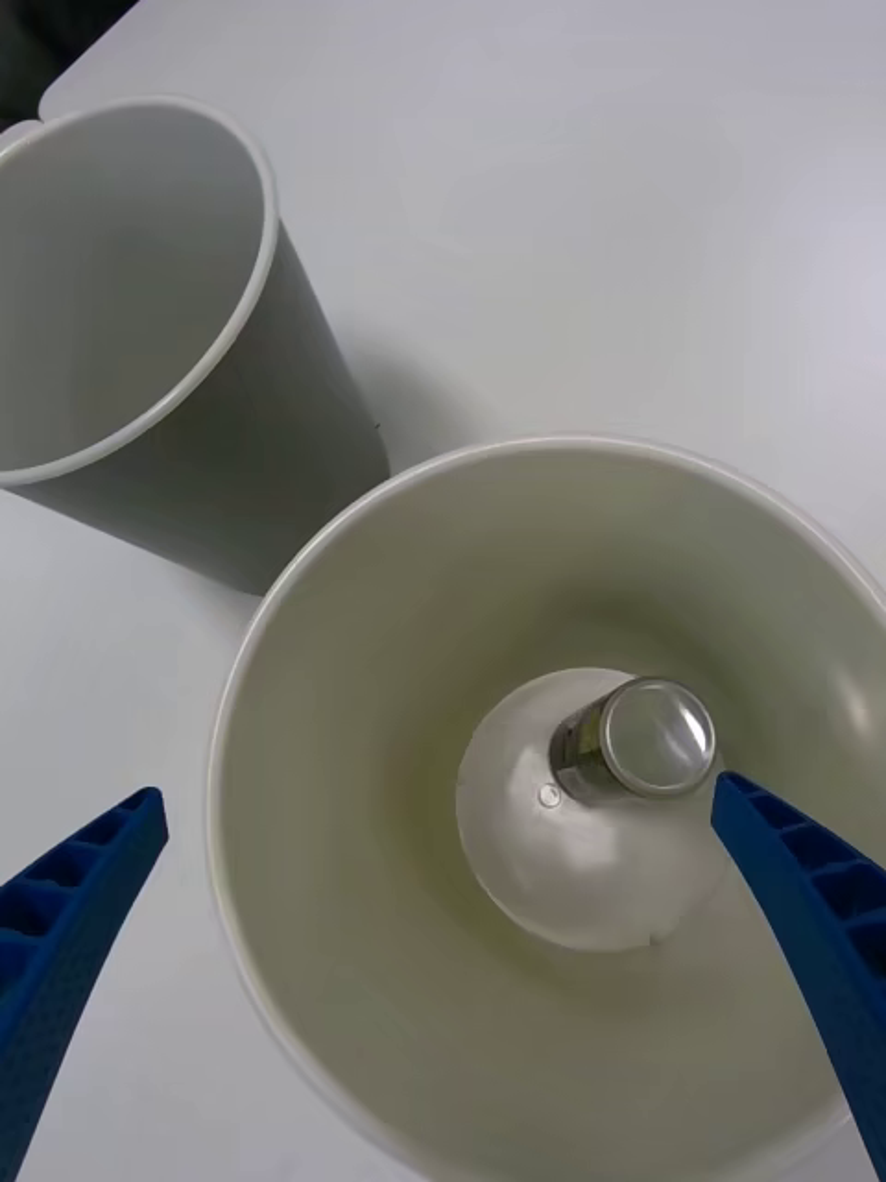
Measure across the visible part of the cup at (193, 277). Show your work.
Real size: about 23.4 cm
Opposite edges: (193, 104), (193, 567)
Size in the image = 567 - 104 = 463 px
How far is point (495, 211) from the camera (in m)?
0.563
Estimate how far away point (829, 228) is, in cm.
48.9
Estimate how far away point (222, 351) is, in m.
0.284
